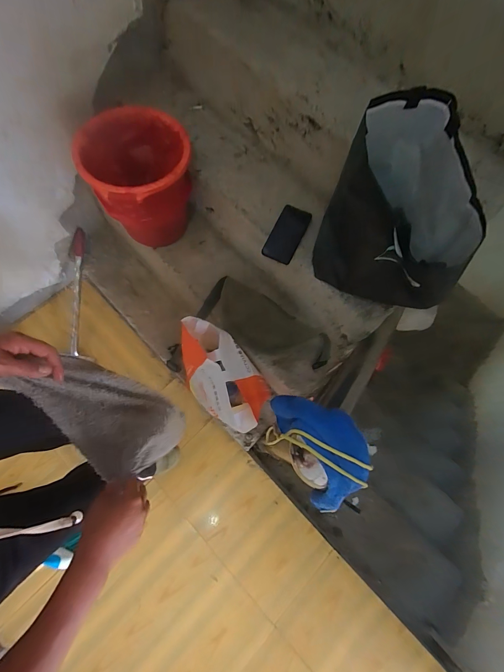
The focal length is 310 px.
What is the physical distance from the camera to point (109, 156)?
895 millimetres

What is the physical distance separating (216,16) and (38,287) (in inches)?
42.81

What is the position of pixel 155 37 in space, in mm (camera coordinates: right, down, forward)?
(-280, -862, 894)

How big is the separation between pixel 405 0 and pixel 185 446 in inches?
51.37

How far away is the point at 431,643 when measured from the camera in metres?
1.09

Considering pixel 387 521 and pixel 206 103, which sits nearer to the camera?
pixel 206 103

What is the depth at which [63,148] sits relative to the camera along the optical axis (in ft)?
3.23

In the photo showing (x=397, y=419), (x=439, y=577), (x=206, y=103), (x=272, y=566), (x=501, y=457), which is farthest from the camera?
(x=397, y=419)

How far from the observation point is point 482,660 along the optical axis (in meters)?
0.95

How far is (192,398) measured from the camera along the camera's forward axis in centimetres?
121.3

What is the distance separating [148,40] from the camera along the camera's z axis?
894 mm

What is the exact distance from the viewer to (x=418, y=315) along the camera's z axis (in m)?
1.48

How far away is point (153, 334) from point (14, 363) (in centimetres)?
76.3

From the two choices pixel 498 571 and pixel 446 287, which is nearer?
pixel 446 287

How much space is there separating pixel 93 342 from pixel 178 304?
0.44 m

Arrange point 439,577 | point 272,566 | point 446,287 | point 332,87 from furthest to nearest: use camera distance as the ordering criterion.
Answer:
point 439,577, point 272,566, point 332,87, point 446,287

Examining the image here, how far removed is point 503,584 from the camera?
1085mm

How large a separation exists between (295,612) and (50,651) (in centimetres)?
96.2

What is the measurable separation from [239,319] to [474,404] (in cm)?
217.3

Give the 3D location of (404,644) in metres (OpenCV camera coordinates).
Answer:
(0.466, 0.944, 0.947)

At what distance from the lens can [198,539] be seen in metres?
1.05

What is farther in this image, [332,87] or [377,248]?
[332,87]

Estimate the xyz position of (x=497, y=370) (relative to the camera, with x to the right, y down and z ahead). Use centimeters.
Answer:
(180.0, 25.4, 227.1)
